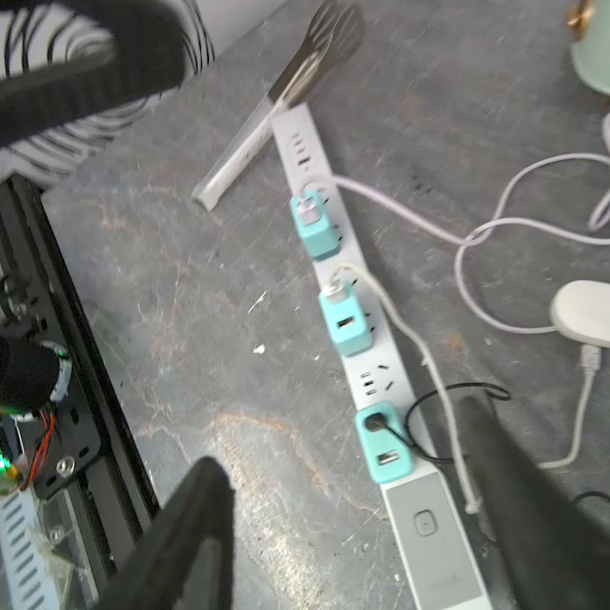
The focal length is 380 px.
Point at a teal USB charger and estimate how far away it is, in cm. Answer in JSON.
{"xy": [386, 451], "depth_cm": 27.5}
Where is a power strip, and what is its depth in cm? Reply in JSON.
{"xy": [431, 538], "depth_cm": 25.2}
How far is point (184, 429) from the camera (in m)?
0.331
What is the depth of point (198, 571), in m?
0.074
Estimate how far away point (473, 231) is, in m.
0.352
